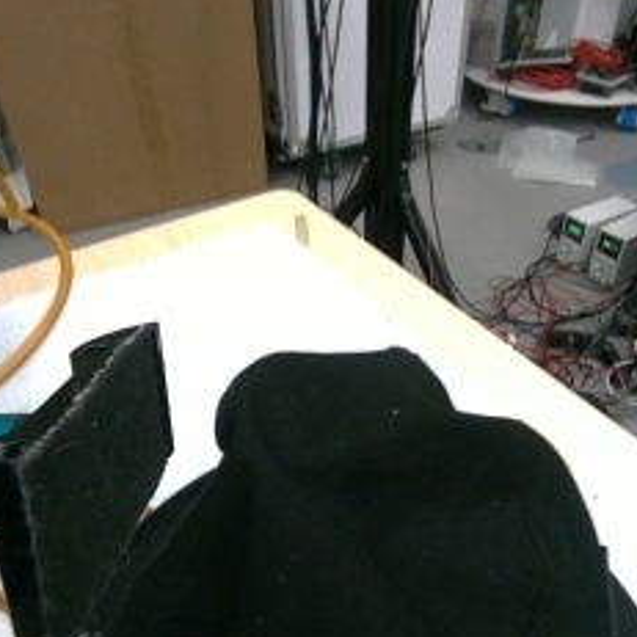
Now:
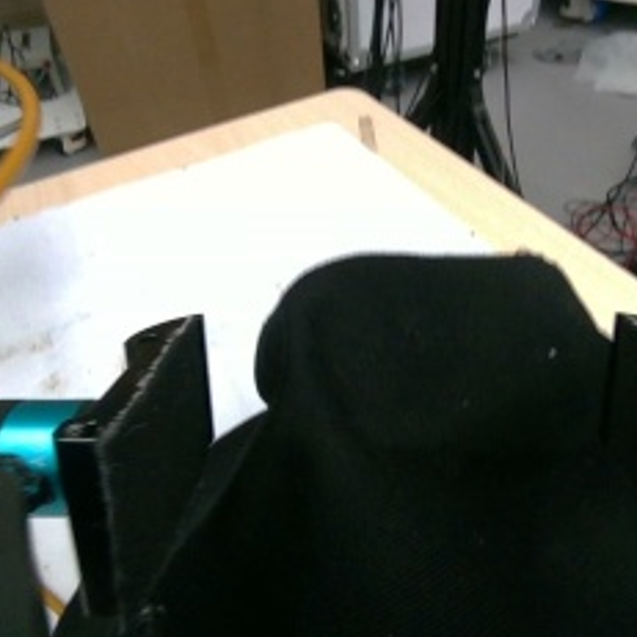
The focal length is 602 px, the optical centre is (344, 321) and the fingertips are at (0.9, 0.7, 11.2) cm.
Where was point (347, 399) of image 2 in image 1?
[272, 443]
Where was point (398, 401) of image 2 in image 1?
[302, 444]
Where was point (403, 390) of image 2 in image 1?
[306, 437]
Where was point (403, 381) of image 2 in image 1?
[306, 433]
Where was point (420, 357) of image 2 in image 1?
[317, 415]
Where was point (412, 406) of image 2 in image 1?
[310, 447]
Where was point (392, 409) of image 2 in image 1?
[298, 448]
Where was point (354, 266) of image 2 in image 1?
[279, 359]
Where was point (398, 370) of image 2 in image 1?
[303, 426]
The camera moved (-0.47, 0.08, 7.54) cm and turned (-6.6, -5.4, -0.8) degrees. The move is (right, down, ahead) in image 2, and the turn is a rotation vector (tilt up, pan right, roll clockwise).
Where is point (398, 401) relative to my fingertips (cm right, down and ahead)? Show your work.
Match in image 1: (302, 444)
Lens distortion: small
Corrected for the turn = (302, 444) rotated by (6.6, 5.4, 0.8) degrees = (358, 373)
Disparity in x = 358 − 398 = -40 px
Pixels from centre = 358 − 344 = 14 px
Depth = (focal length × move right − pixels from centre × move ahead) ÷ disparity = (602 × (-0.47) − 14 × 7.54) ÷ (-40) = (-282.94 − 105.56) ÷ (-40) = -388.5 ÷ (-40) = 9.7 cm
Right of the camera = (x − centre x) × depth ÷ focal length = (398 − 344) × 9.7 ÷ 602 = 0.9 cm
Down from the camera = (y − centre y) × depth ÷ focal length = (401 − 321) × 9.7 ÷ 602 = 1.3 cm
Offset = (right, down, depth) − fingertips = (0.9, 1.3, 9.7) − (0.9, 0.7, 11.2) = (0.0, 0.6, -1.5) cm
Would the fingertips close on that exact spot? yes
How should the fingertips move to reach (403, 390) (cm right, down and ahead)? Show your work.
Match in image 1: (306, 437)
Lens distortion: small
Corrected for the turn = (306, 437) rotated by (6.6, 5.4, 0.8) degrees = (362, 366)
Disparity in x = 362 − 403 = -41 px
Pixels from centre = 362 − 344 = 18 px
Depth = (focal length × move right − pixels from centre × move ahead) ÷ disparity = (602 × (-0.47) − 18 × 7.54) ÷ (-41) = (-282.94 − 135.72) ÷ (-41) = -418.66 ÷ (-41) = 10.2 cm
Right of the camera = (x − centre x) × depth ÷ focal length = (403 − 344) × 10.2 ÷ 602 = 1.0 cm
Down from the camera = (y − centre y) × depth ÷ focal length = (390 − 321) × 10.2 ÷ 602 = 1.2 cm
Offset = (right, down, depth) − fingertips = (1.0, 1.2, 10.2) − (0.9, 0.7, 11.2) = (0.1, 0.5, -1.0) cm
Would the fingertips close on that exact spot? yes
